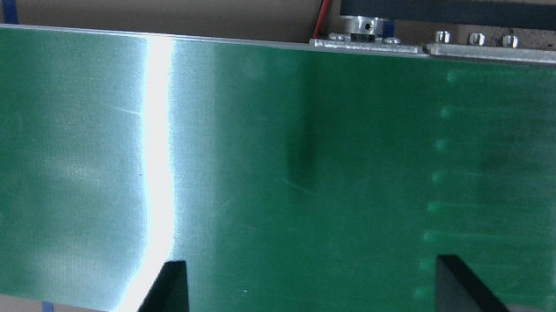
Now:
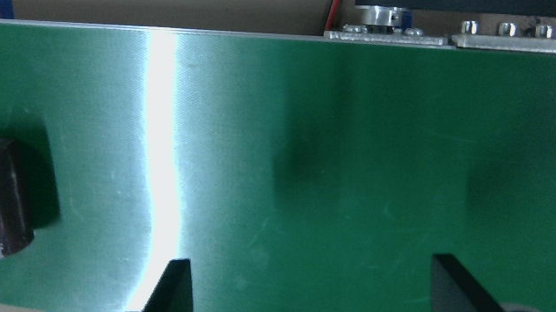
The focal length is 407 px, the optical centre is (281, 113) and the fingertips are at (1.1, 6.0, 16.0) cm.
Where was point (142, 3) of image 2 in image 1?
[141, 11]
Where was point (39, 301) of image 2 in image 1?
[36, 291]
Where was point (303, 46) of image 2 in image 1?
[289, 53]
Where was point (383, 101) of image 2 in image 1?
[363, 104]
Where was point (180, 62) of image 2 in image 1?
[176, 67]
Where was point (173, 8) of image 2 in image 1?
[170, 15]
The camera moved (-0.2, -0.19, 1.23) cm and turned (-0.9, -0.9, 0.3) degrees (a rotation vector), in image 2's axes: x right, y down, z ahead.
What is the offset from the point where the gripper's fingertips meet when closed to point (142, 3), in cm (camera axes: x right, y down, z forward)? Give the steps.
Same point in image 1: (141, 11)
Lens distortion: small
Corrected for the turn = (141, 11) rotated by (0.9, 0.9, -0.3) degrees = (147, 5)
Shift in x = 147 − 142 = 5 px, too small to triangulate
Depth by eye ≈ 23.9 cm
Right of the camera = (x − centre x) × depth ÷ focal length = (142 − 281) × 23.9 ÷ 407 = -8.2 cm
Down from the camera = (y − centre y) × depth ÷ focal length = (3 − 113) × 23.9 ÷ 407 = -6.5 cm
Offset = (right, down, depth) − fingertips = (-8.2, -6.5, 23.9) − (1.1, 6.0, 16.0) = (-9.3, -12.5, 7.9) cm
Between the fingers? no
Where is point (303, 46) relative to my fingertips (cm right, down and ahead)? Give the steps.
Same point in image 1: (289, 53)
Lens distortion: small
Corrected for the turn = (289, 53) rotated by (0.9, 0.9, -0.3) degrees = (295, 46)
Shift in x = 295 − 303 = -8 px, too small to triangulate
Depth by eye ≈ 16.7 cm
Right of the camera = (x − centre x) × depth ÷ focal length = (303 − 281) × 16.7 ÷ 407 = 0.9 cm
Down from the camera = (y − centre y) × depth ÷ focal length = (46 − 113) × 16.7 ÷ 407 = -2.7 cm
Offset = (right, down, depth) − fingertips = (0.9, -2.7, 16.7) − (1.1, 6.0, 16.0) = (-0.2, -8.7, 0.7) cm
Between the fingers? no
